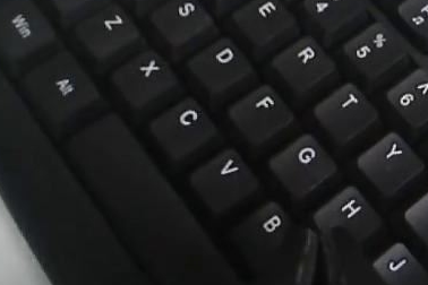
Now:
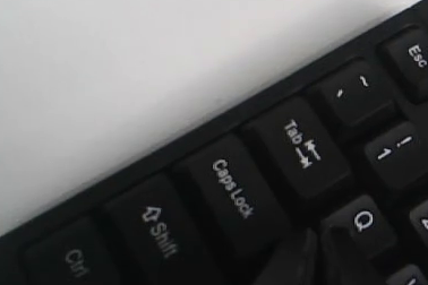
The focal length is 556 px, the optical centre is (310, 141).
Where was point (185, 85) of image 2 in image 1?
out of view
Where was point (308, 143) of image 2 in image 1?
out of view
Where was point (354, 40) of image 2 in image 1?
out of view
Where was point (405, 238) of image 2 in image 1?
out of view
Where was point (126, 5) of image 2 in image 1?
out of view
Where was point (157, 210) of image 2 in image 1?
out of view
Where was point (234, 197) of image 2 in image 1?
out of view
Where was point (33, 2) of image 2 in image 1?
out of view
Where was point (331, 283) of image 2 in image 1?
on the gripper
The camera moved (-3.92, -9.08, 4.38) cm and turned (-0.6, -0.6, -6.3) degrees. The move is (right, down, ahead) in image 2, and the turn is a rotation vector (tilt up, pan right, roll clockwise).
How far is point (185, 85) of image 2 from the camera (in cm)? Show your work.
Same point in image 1: out of view, so can't triangulate
Depth ≈ 15.8 cm
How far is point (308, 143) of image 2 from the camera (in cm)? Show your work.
Same point in image 1: out of view, so can't triangulate
Depth ≈ 13.5 cm
